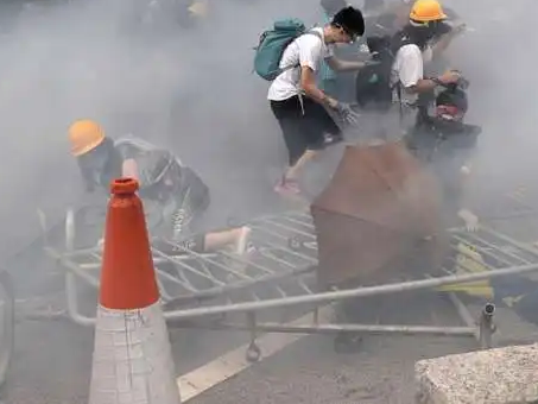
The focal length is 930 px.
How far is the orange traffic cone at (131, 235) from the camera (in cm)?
214.3
